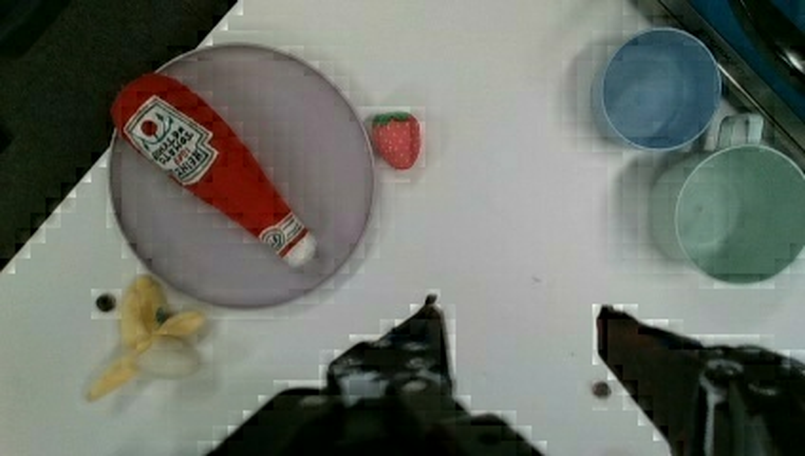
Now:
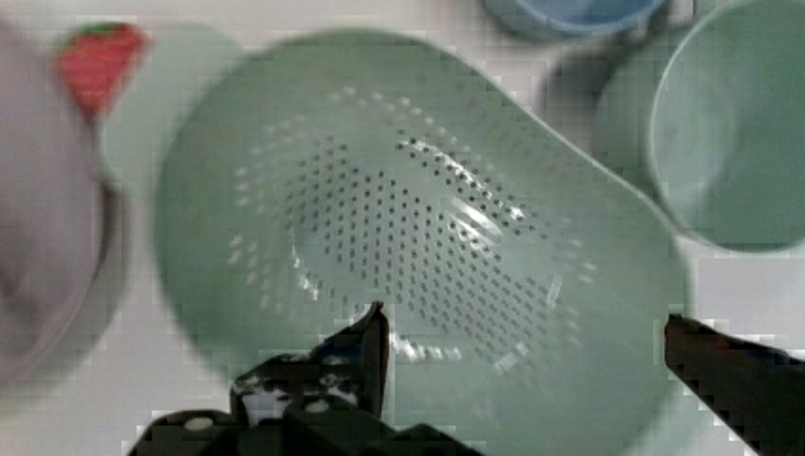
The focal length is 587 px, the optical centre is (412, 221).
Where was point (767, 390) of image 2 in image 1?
on the gripper
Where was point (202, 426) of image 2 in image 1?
on the gripper
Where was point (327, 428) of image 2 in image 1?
on the gripper
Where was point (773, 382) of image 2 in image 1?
on the gripper
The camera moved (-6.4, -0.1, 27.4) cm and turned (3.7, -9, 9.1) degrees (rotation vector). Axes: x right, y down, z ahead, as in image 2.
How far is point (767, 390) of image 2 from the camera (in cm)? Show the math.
Same point in image 1: it moves with the camera, so can't triangulate
Depth by eye: about 12.7 cm
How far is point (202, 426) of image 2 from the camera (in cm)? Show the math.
Same point in image 1: it moves with the camera, so can't triangulate
Depth by eye: about 9.5 cm
